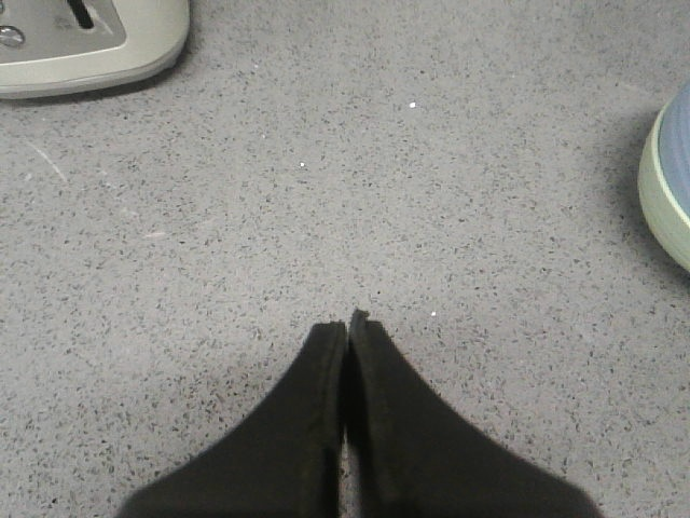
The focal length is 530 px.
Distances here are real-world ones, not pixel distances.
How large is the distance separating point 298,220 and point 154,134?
0.371 ft

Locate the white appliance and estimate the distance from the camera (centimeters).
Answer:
(92, 44), 30.6 centimeters

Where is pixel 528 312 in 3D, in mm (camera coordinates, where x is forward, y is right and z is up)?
(289, 99, -42)

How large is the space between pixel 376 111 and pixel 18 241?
0.229 metres

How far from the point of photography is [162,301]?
11.31 inches

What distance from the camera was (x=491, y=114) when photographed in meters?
0.352

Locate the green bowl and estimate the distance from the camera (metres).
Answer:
[660,199], 0.266 metres

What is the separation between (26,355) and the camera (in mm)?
273

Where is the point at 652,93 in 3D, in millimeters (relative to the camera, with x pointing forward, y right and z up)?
(363, 209, 96)

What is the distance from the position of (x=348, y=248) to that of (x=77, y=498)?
17.8 cm

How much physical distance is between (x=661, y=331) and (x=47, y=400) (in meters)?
0.317

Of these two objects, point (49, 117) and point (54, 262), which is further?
point (49, 117)

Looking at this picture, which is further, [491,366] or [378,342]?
[491,366]

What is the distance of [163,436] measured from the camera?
0.256 meters

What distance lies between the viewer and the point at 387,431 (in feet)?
0.245

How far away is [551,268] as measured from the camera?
0.301 metres

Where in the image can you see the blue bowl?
(679,151)

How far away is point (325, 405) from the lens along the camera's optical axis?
0.275 feet

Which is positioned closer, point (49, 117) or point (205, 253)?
point (205, 253)

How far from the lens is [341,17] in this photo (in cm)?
39.2
